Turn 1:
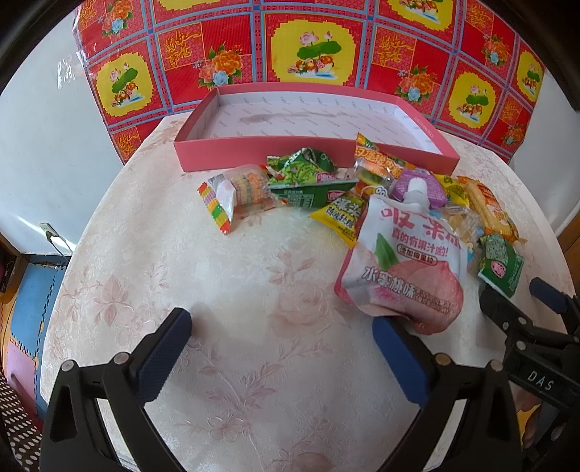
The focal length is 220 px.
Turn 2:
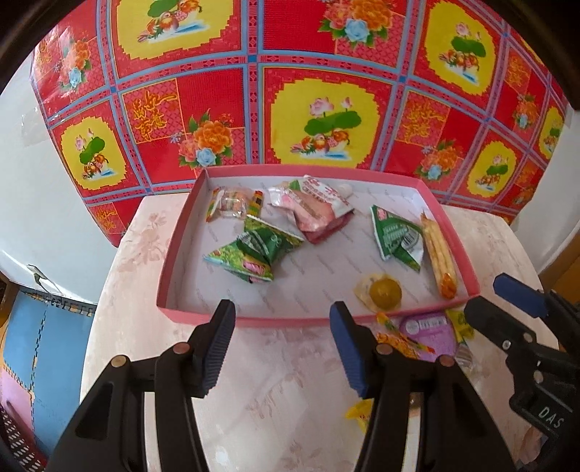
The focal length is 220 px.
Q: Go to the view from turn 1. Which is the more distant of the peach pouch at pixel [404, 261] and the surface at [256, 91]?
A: the surface at [256, 91]
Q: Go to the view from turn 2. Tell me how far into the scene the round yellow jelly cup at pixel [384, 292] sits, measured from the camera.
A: approximately 16.3 centimeters
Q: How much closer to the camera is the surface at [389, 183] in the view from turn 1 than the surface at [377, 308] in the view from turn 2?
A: 2.8 centimeters
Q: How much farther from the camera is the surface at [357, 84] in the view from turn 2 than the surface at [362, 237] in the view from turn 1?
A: 5.7 centimeters
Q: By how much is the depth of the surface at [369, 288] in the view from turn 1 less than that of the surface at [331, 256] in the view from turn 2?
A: 10.4 centimeters
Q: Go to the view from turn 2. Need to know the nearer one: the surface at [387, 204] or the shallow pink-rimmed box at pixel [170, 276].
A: the shallow pink-rimmed box at pixel [170, 276]
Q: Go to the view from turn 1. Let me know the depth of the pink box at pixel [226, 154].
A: approximately 17.0 centimeters
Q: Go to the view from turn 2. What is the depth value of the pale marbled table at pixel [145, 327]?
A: approximately 15.0 centimeters
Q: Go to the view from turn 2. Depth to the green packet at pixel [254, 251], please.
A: approximately 16.7 centimeters
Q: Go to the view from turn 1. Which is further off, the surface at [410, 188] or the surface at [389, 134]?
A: the surface at [389, 134]
